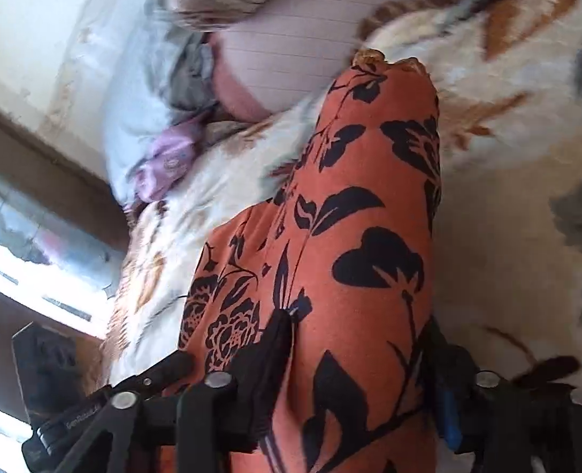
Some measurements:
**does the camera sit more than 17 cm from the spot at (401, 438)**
no

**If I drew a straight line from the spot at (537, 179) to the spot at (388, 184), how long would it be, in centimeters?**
The actual distance between the spot at (537, 179) and the spot at (388, 184) is close to 14.4 cm.

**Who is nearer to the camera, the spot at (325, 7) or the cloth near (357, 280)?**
Between the spot at (325, 7) and the cloth near (357, 280), the one more in the foreground is the cloth near (357, 280).

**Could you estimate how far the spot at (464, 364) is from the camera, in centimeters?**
The spot at (464, 364) has a depth from the camera of 7.7 cm.

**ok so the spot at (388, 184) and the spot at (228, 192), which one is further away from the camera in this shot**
In terms of distance to the camera, between the spot at (388, 184) and the spot at (228, 192) the larger belongs to the spot at (228, 192).

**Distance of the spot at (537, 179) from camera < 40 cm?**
yes

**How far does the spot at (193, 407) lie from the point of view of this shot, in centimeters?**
The distance from the camera to the spot at (193, 407) is 6.9 cm.

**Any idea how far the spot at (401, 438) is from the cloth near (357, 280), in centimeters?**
Measured in 3D, the distance from the spot at (401, 438) to the cloth near (357, 280) is 4.9 cm.

